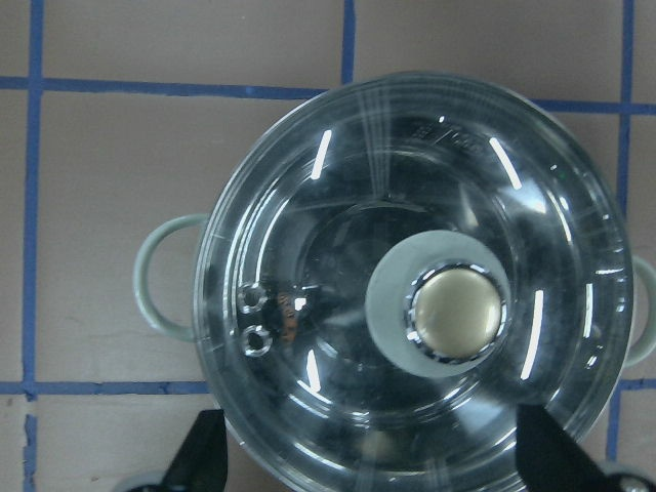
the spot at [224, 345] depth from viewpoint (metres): 0.254
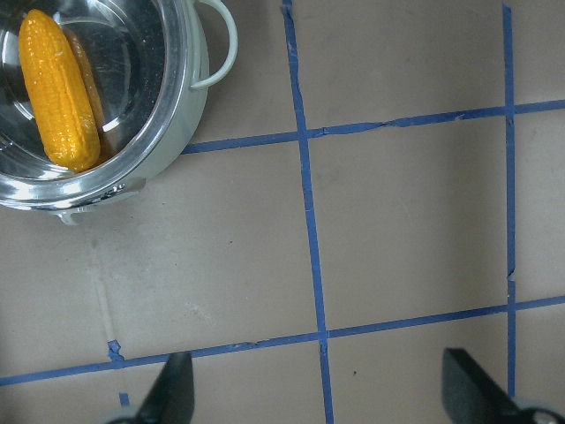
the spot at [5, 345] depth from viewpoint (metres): 0.465
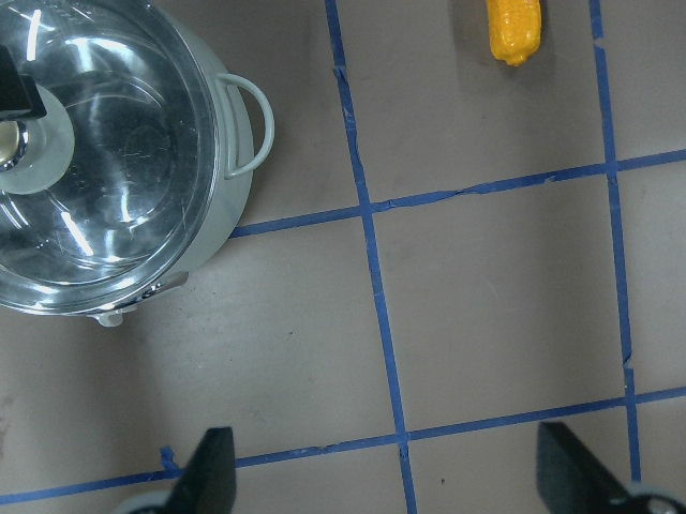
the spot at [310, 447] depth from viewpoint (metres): 0.514
